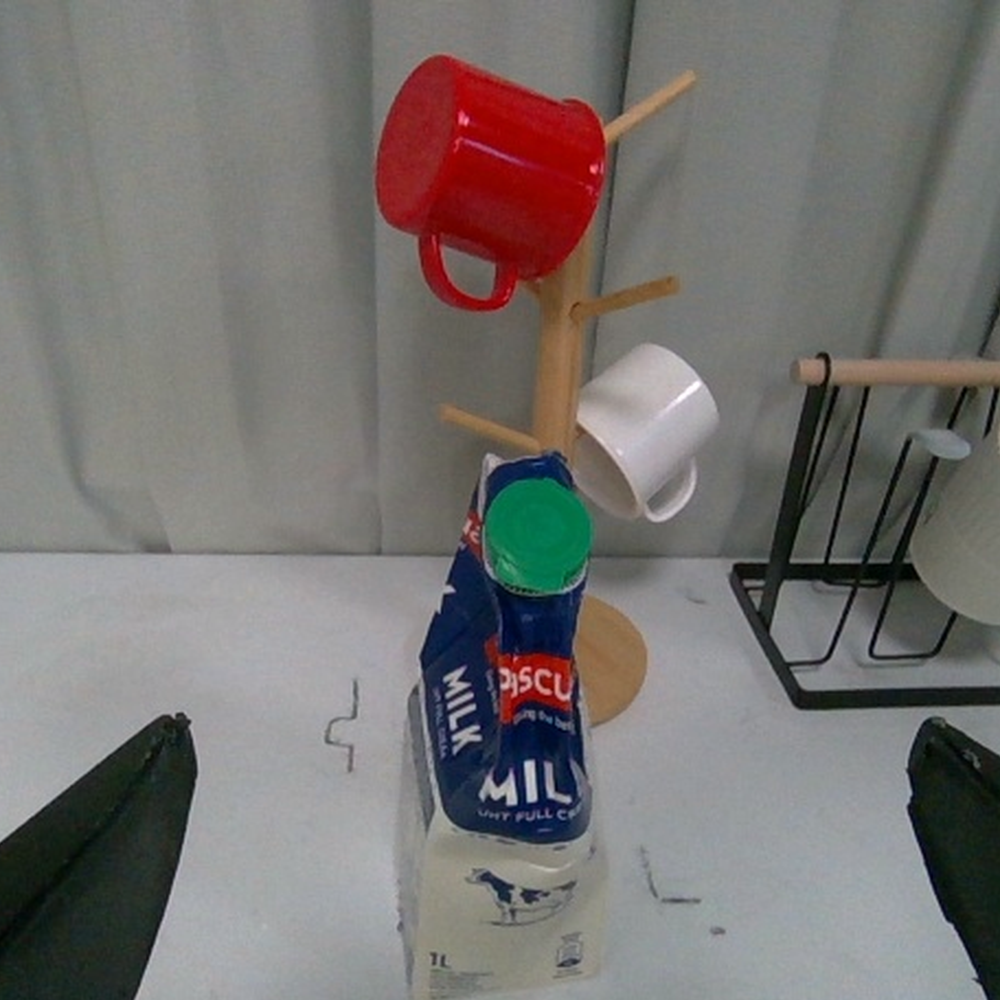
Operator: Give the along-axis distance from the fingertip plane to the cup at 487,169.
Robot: 273 mm
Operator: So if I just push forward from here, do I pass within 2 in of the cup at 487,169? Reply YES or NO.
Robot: YES
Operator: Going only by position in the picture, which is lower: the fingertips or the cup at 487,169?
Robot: the fingertips
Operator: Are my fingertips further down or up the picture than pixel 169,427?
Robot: down
